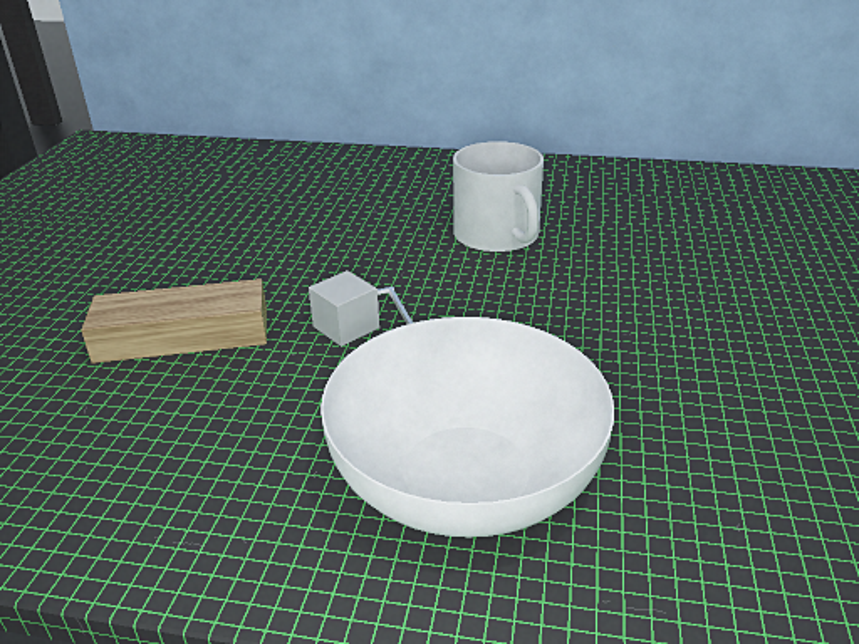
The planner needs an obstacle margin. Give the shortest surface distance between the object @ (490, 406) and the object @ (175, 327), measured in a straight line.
Roughly 13 centimeters

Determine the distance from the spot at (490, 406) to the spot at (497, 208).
Roughly 26 centimeters

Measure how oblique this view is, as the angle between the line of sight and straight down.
Roughly 56 deg

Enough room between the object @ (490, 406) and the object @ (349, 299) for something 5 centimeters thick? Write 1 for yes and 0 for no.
1

